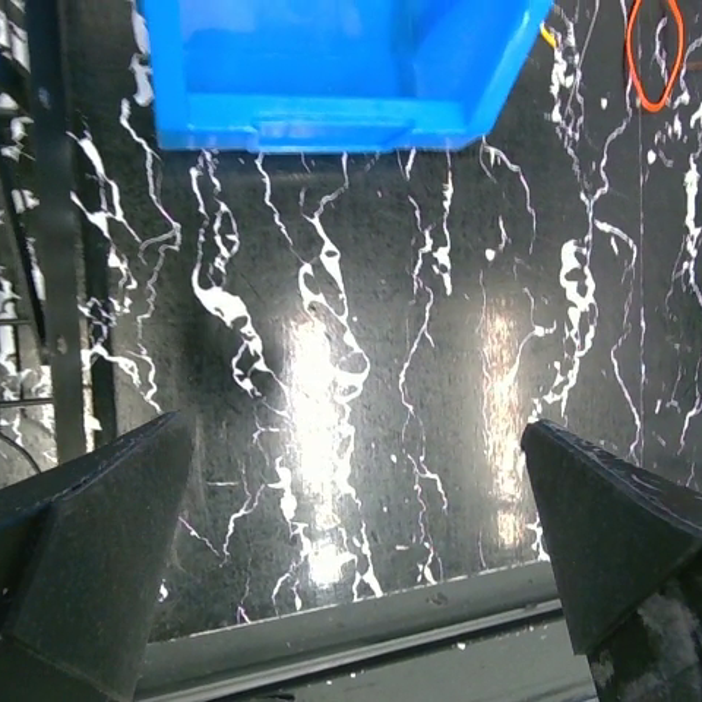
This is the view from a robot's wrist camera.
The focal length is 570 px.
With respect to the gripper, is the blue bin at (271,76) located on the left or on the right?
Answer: Left, judging by the image.
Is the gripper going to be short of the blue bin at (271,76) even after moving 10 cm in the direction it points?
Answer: Yep
